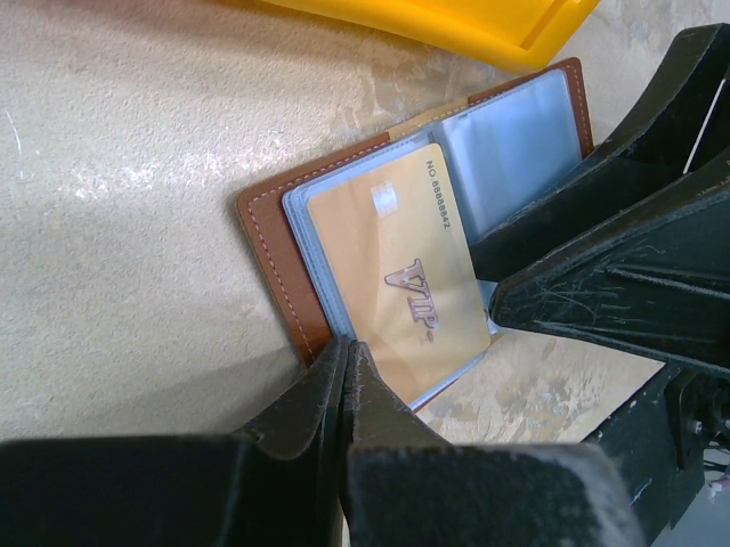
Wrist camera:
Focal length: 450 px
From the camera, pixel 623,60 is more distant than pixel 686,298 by 12.4 cm.
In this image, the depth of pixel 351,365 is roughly 11.8 cm.
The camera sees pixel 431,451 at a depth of 3.3 cm.
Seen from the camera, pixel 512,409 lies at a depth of 21.6 cm.
